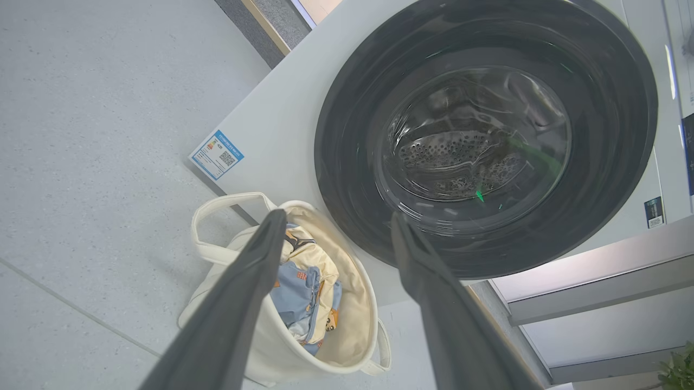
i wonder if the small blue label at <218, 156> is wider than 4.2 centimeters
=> Yep.
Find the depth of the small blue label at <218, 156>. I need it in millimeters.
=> 547
